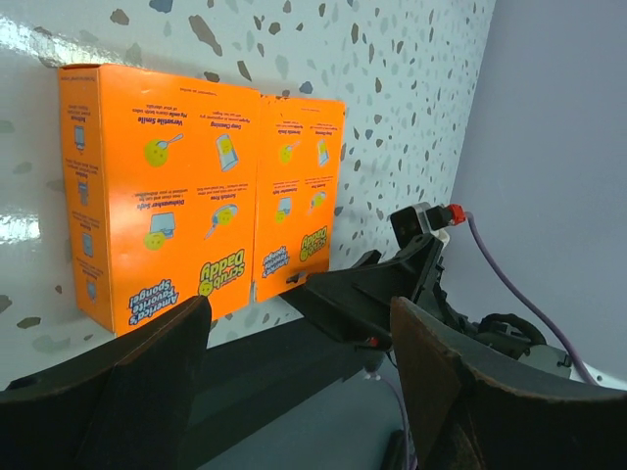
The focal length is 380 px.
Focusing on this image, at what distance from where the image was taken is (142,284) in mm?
205

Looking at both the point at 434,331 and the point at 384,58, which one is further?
the point at 384,58

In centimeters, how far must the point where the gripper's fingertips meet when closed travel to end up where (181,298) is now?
11.2

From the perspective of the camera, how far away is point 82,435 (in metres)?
0.067

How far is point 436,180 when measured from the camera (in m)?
0.714

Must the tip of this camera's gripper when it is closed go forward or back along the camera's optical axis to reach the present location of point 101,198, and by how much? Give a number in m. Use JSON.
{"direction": "forward", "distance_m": 0.032}

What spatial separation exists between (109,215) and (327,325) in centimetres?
21.7

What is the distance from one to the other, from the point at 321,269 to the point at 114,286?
0.197 meters

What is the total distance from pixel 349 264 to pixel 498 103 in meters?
0.548

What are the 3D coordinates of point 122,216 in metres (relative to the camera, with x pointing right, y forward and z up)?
(-0.097, 0.187, 0.011)

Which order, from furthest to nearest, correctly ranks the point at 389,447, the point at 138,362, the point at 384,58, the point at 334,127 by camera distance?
1. the point at 389,447
2. the point at 384,58
3. the point at 334,127
4. the point at 138,362

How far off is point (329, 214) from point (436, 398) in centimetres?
25.7

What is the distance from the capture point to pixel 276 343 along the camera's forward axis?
0.396 meters

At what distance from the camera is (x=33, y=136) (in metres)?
0.185

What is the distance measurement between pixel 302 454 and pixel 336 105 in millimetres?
435

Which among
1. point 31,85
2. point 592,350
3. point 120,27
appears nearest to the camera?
point 31,85

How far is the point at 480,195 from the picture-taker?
817 mm

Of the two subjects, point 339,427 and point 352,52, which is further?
point 339,427

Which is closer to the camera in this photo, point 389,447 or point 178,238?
point 178,238

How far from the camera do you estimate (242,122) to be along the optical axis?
0.770 ft

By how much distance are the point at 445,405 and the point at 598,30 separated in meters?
0.892

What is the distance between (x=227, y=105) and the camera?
22.2cm

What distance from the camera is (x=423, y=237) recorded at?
33.1cm

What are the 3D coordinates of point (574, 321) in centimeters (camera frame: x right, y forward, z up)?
(49.4, 73.2, -16.2)

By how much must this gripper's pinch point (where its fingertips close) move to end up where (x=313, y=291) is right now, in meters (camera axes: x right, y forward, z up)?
(0.004, 0.137, -0.015)

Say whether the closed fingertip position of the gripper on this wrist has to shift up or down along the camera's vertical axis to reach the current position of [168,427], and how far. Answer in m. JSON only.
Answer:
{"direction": "down", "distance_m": 0.028}

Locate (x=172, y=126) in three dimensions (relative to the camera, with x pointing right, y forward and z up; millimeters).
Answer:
(-76, 197, 58)
